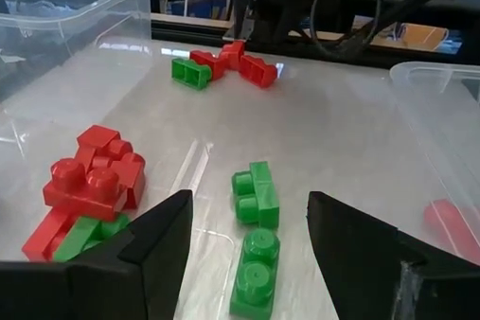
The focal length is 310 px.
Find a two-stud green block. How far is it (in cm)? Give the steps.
Pixel: (256, 198)
Edge pixels: (233, 199), (276, 194)
Size in pixels = √((276 - 233)² + (199 - 194)²) = 43 px
Real size ≈ 4.2 cm
Depth = focal length · real size / size in pixels = 310 · 4.2 / 43 = 30.3 cm
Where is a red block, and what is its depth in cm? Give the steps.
Pixel: (260, 73)
Edge pixels: (240, 62), (274, 80)
Size in pixels = √((274 - 240)² + (80 - 62)²) = 38 px
Real size ≈ 6.8 cm
Depth = focal length · real size / size in pixels = 310 · 6.8 / 38 = 55.5 cm
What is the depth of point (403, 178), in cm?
36.2
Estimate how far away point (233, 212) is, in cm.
31.9
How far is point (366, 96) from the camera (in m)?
0.509
